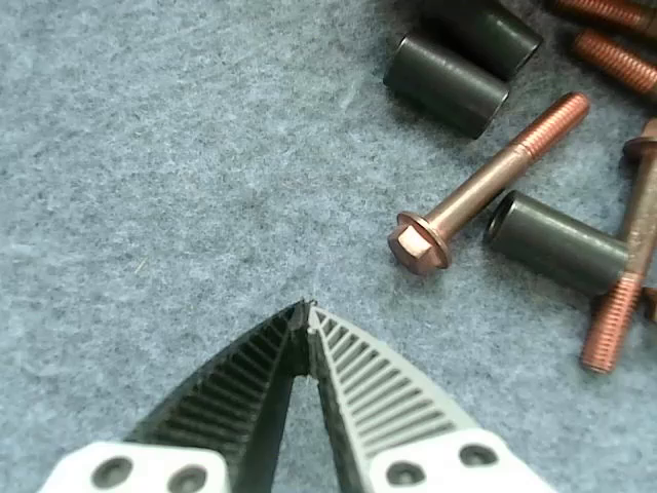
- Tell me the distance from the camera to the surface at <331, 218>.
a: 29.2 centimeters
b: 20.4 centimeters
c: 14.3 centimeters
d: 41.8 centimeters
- c
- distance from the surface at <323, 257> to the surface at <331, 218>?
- 1.2 centimeters
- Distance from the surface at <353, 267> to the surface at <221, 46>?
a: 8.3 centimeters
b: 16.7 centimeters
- a
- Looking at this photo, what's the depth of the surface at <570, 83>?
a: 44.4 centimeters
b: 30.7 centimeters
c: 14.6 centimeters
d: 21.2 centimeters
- c
